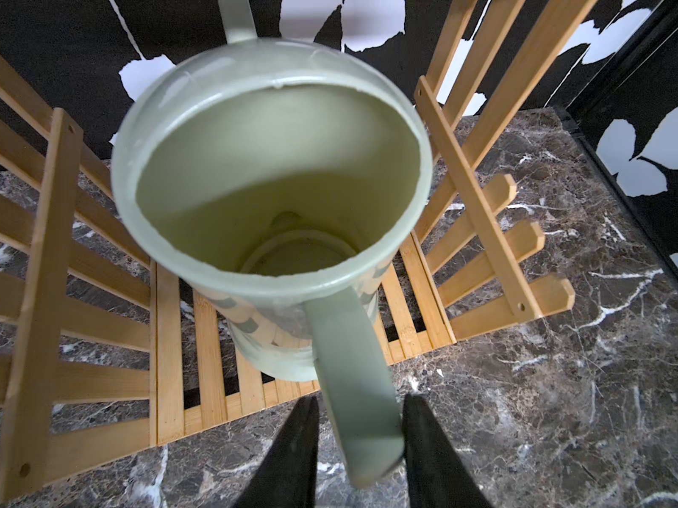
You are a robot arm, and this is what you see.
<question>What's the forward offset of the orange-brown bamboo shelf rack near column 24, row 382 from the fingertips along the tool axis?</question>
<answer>around 3.1 cm</answer>
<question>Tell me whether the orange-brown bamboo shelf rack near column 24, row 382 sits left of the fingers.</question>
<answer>yes</answer>
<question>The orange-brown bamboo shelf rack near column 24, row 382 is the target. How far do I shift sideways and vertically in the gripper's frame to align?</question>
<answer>16.0 cm left, then 2.7 cm down</answer>
